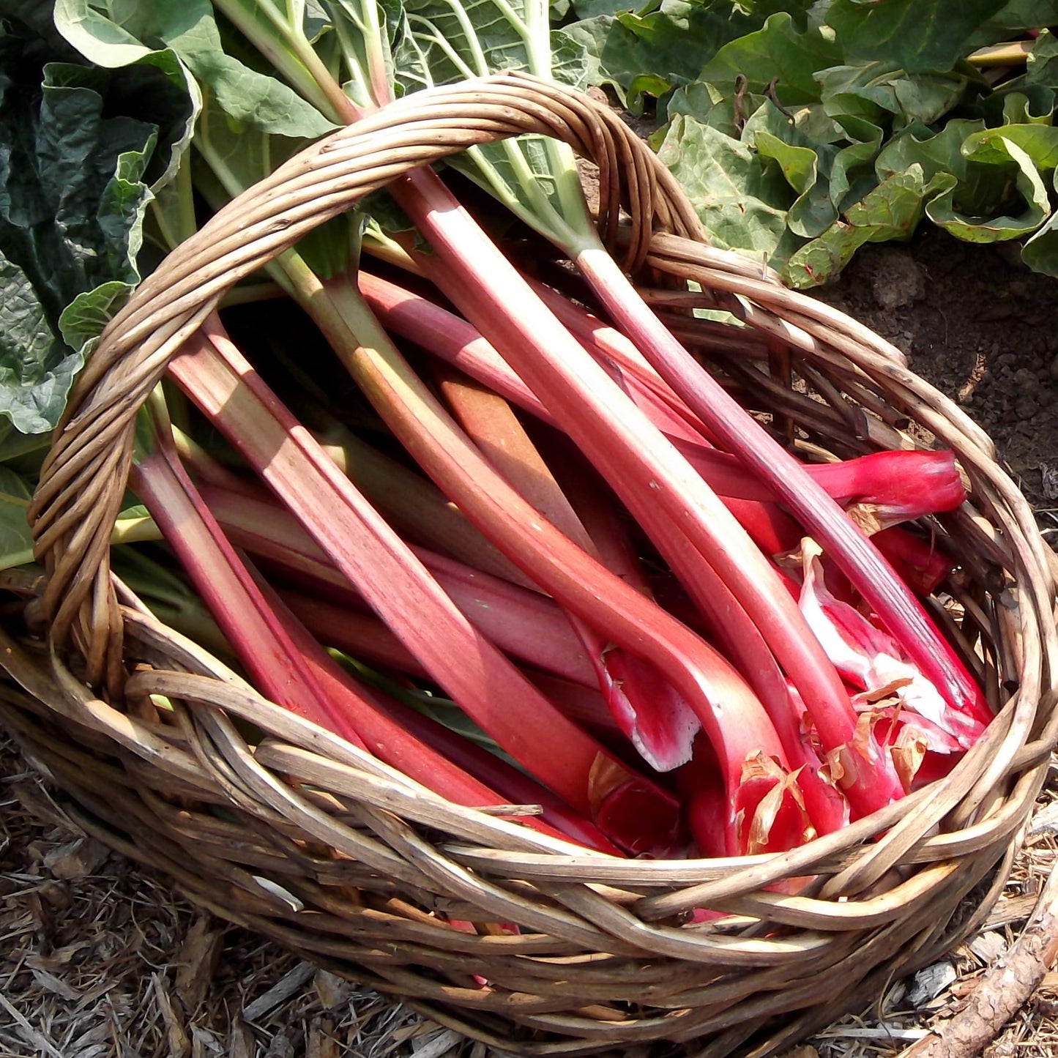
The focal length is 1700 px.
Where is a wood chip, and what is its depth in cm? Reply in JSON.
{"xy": [197, 962], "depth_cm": 82.1}
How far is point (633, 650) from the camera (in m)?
0.765
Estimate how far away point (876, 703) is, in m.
0.764
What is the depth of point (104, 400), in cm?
68.8
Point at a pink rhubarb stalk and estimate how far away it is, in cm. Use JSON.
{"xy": [415, 597], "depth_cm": 78.0}
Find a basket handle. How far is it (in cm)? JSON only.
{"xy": [256, 242], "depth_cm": 70.8}
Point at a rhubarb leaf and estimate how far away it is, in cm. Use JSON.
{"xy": [729, 187], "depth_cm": 107.9}
